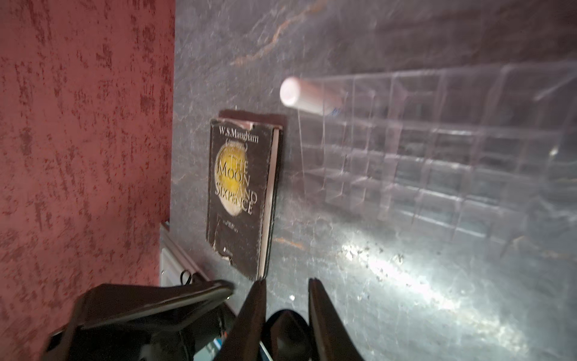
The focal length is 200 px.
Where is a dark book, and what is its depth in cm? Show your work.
Pixel: (245, 143)
Edge pixels: (236, 267), (246, 121)
Apparent size = sqrt((246 - 236)**2 + (267 - 121)**2) = 146 px
True size ~ 21.7 cm
Depth = focal length * true size / apparent size = 200 * 21.7 / 146 = 29.7 cm
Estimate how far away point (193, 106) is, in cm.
41.1
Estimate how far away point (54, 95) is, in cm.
36.8
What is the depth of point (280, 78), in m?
0.264
